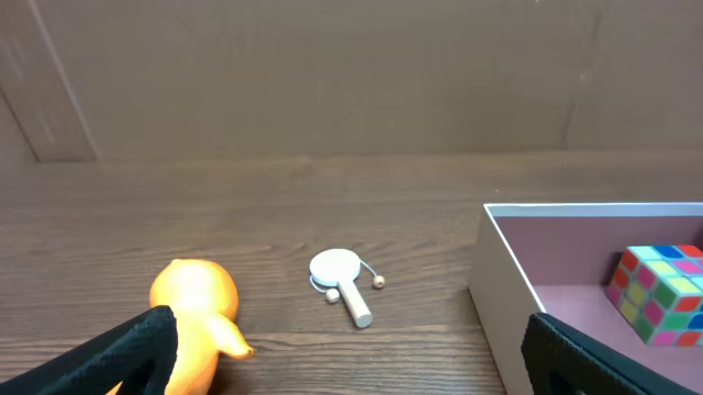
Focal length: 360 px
If someone looked at this image through the back of the sheet, on which side of the cube at x=655, y=286 would they see the wooden handle, right or left?
Right.

If the orange toy should be pushed away from the wooden handle, do the fingers go on its right or left side in the camera image?
Right.

If the cube at x=655, y=286 is the target, is a rightward correction in the camera view the wrong move?
No.

Could a small leftward step, from the camera's view, help line the gripper up with the orange toy?
Yes.

